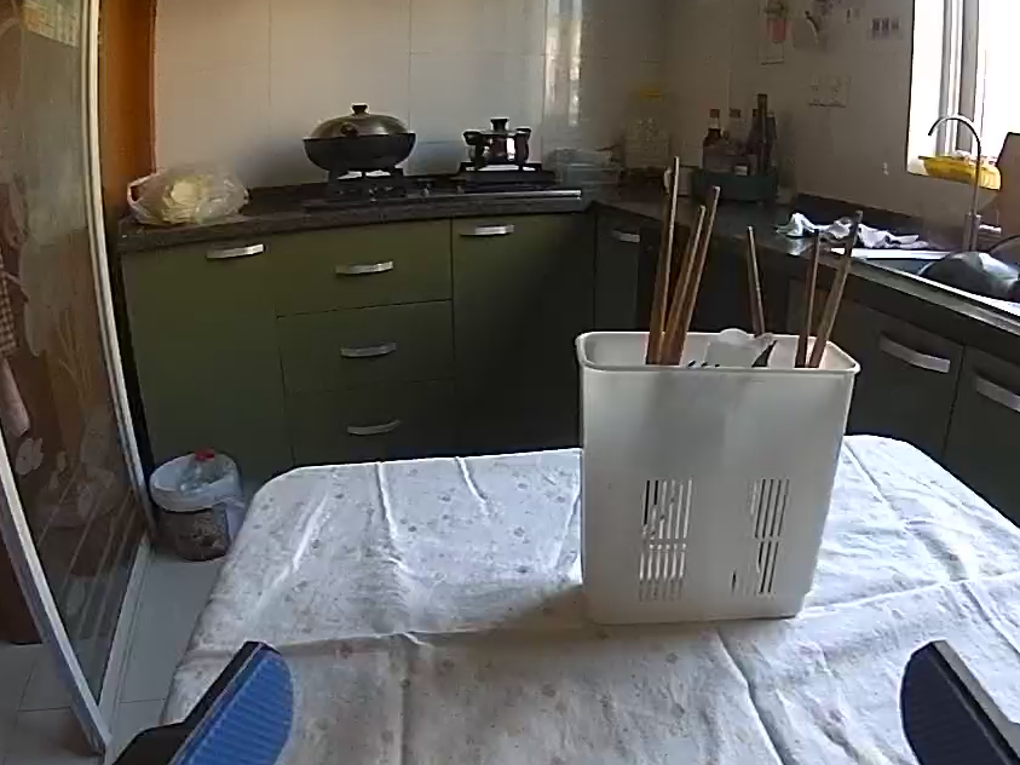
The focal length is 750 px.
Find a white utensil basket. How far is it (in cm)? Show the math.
Location: (706, 469)
Edges: (582, 477), (834, 477)
Apparent size = 834 - 582 = 252 px
Actual size ≈ 13.6 cm
Distance = focal length × actual size / apparent size = 750 × 13.6 / 252 = 40.5 cm
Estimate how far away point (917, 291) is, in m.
0.970
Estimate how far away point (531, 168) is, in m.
2.164
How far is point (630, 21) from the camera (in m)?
2.314
